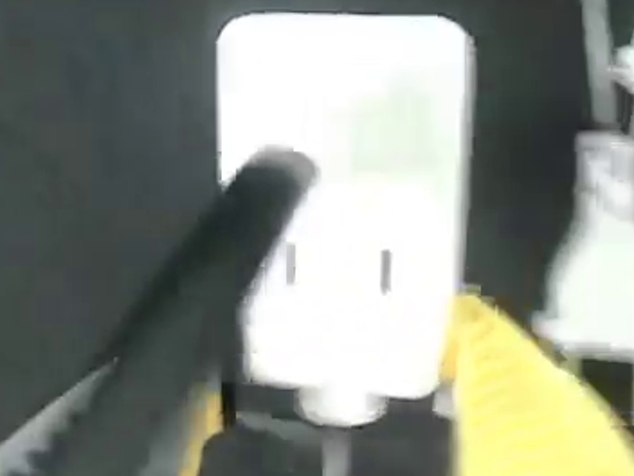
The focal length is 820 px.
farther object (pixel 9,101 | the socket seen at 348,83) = pixel 9,101
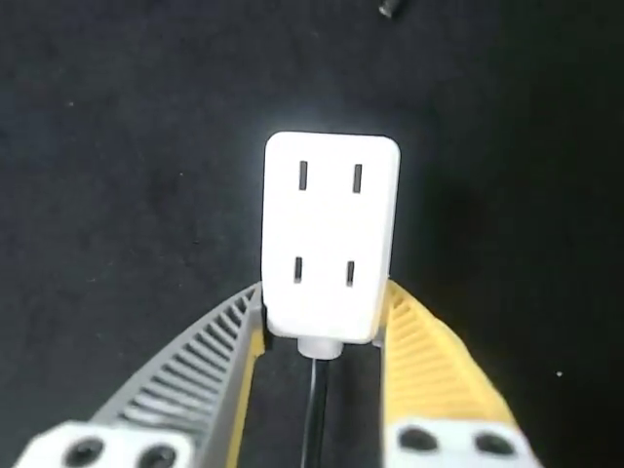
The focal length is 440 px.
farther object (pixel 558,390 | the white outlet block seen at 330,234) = pixel 558,390
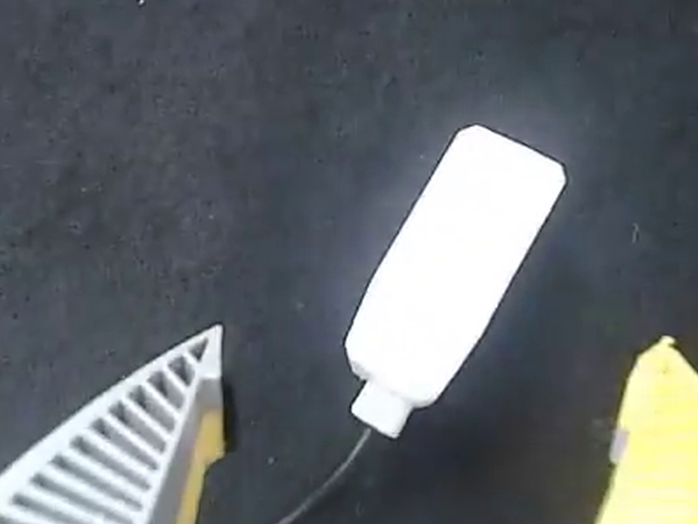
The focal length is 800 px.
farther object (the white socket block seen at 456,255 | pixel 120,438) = white socket block seen at 456,255
